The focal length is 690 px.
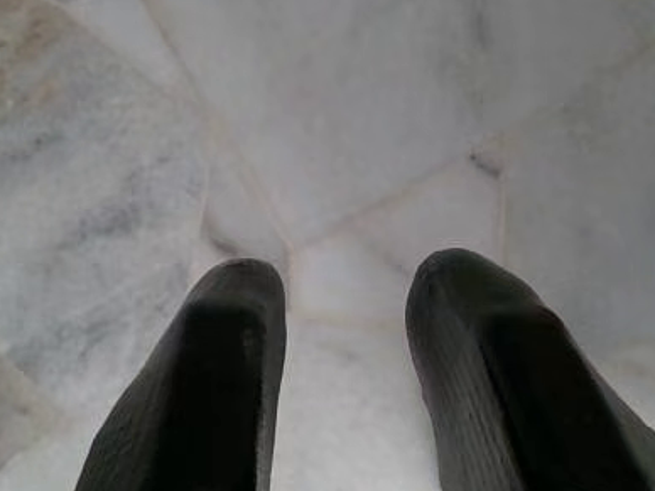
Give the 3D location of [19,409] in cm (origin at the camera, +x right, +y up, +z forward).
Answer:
(-32.2, -17.1, 70.3)

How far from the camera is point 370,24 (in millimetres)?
669

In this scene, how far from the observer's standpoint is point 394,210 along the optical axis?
66.0cm

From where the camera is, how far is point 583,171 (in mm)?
643

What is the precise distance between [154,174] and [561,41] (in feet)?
1.359

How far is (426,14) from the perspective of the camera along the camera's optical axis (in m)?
0.663

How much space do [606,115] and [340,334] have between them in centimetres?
32.2

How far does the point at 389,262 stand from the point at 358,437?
0.170m

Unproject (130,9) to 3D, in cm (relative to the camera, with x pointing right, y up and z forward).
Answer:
(-20.4, 24.4, 69.7)

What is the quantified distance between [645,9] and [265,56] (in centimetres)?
35.9

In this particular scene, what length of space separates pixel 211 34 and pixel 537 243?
379 mm

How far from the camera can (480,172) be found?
65.2 centimetres

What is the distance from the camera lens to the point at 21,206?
2.320 ft

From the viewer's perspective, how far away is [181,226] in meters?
0.684

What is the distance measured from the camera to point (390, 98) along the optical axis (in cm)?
66.4

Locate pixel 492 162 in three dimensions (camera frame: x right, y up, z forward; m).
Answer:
(0.154, 0.078, 0.651)

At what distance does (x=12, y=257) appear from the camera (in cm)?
70.7

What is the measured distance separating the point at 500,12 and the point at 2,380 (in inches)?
24.59
